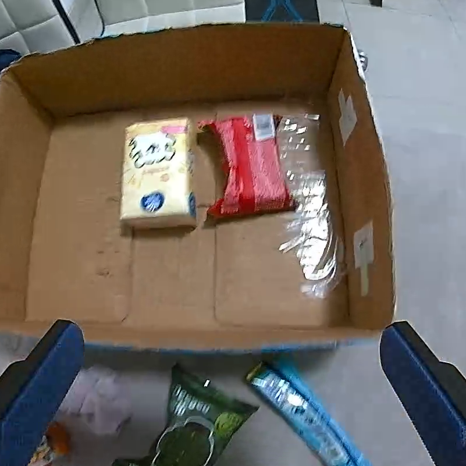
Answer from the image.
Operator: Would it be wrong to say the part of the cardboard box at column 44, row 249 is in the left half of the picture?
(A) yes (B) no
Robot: B
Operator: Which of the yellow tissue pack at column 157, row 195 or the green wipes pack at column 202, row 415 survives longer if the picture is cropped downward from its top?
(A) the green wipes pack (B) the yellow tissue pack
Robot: A
